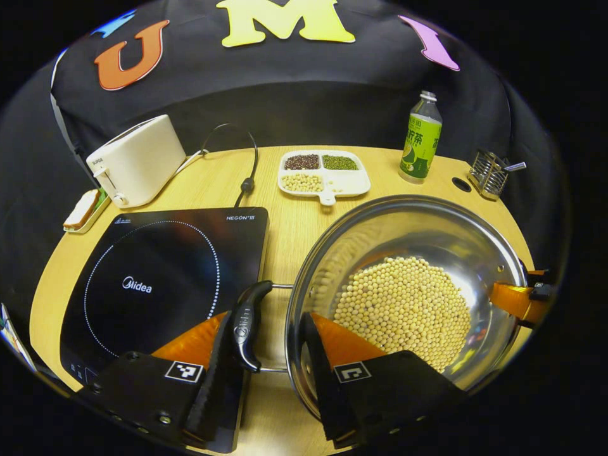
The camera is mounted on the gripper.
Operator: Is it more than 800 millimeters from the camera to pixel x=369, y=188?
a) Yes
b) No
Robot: b
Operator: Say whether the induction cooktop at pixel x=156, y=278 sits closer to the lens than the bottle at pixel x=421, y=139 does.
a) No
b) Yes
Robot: b
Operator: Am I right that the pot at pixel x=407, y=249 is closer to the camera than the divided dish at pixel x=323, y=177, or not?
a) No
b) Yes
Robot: b
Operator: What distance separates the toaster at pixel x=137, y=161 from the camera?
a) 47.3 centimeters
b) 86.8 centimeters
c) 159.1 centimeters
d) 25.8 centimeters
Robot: d
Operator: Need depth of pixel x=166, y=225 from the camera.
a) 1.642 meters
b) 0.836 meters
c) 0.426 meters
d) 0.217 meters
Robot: d
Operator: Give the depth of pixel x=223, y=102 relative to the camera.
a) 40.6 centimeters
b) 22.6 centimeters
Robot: a
